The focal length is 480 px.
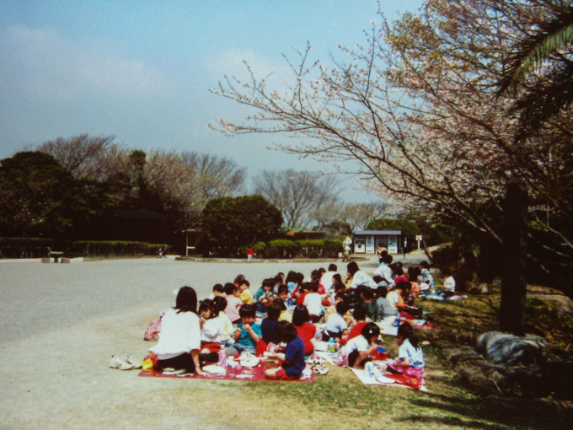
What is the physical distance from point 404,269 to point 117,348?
59.0ft

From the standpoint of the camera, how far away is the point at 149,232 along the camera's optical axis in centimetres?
3823

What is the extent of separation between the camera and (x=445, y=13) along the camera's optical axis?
6.72m

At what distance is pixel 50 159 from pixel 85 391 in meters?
29.6

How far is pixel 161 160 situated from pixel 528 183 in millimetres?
37041

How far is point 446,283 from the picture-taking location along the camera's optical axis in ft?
40.7

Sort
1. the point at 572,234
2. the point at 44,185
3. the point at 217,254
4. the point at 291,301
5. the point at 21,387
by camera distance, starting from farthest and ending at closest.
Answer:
the point at 217,254 > the point at 44,185 > the point at 291,301 > the point at 572,234 > the point at 21,387

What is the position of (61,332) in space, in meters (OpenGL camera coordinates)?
(-3.49, -1.83, -7.52)

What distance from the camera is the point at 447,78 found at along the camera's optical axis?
6558 millimetres

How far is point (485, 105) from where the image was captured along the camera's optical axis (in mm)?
6487

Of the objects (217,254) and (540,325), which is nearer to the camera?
(540,325)

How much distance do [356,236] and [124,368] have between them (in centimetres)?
4656

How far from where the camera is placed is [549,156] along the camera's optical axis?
6478 millimetres

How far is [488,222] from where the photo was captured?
1119 centimetres

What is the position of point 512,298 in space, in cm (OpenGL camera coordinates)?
(320, -119, -663)

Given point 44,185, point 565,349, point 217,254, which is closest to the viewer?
point 565,349

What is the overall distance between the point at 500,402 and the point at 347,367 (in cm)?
194

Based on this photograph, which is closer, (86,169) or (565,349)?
(565,349)

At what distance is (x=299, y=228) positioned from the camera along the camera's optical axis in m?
45.7

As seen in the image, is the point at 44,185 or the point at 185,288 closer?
the point at 185,288

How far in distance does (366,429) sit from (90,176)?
39070 mm

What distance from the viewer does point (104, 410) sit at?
4313 millimetres

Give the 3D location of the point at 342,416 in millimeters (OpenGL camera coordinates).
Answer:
(517, -1849, -4353)
